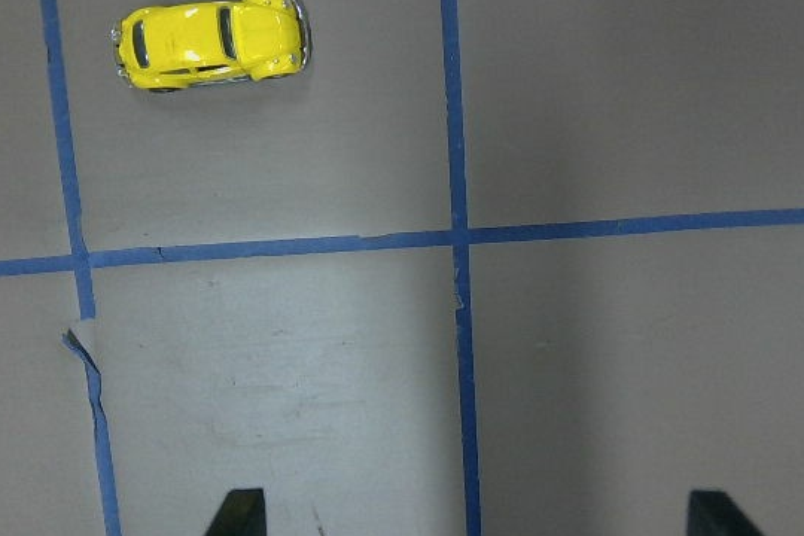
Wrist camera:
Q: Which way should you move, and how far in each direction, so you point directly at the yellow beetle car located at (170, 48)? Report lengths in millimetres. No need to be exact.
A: left 154 millimeters, up 152 millimeters
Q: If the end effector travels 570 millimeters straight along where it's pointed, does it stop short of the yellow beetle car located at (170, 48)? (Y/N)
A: N
